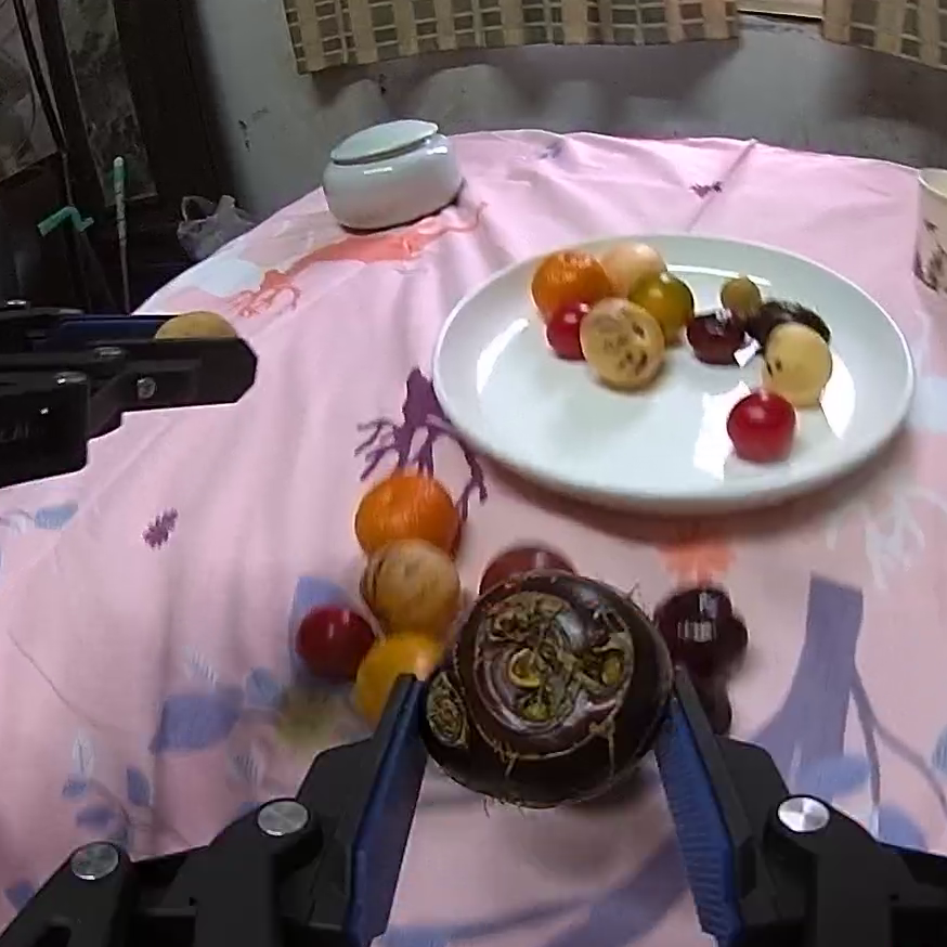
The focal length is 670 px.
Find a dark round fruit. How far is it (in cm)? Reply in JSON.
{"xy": [550, 690], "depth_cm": 10.3}
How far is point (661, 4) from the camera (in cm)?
79.5
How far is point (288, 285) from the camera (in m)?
0.524
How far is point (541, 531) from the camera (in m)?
0.292
